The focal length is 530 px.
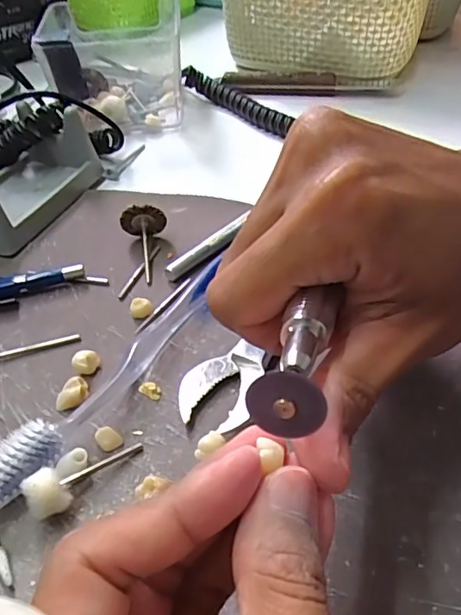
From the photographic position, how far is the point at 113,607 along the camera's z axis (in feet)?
0.323

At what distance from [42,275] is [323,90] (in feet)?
0.912

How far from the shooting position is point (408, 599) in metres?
0.151

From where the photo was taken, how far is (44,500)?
16.9 cm

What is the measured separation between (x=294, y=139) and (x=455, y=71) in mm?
381

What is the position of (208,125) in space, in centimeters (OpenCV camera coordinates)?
(-1.6, -13.3, 41.2)

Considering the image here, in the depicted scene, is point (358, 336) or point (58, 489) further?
point (58, 489)

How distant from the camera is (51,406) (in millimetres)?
215

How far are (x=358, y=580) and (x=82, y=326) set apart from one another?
0.534ft

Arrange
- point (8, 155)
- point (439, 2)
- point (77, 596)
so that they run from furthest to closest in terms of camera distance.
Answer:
point (439, 2) → point (8, 155) → point (77, 596)

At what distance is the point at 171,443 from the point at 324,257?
9.9 cm

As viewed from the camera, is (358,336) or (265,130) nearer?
(358,336)

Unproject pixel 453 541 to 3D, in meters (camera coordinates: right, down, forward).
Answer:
(0.074, 0.077, 0.163)

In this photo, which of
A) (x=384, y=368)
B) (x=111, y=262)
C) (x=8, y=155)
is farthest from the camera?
(x=8, y=155)

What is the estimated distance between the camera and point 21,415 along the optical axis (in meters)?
0.212

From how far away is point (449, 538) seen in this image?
16.4cm

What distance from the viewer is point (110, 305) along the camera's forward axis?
26.0 centimetres

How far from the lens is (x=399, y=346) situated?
14.6cm

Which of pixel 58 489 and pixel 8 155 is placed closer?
pixel 58 489

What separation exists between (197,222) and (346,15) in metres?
0.221

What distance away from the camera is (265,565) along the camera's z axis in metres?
0.102

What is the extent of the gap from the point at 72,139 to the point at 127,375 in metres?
0.191

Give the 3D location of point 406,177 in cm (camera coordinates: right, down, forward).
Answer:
(4.7, -3.4, 14.5)
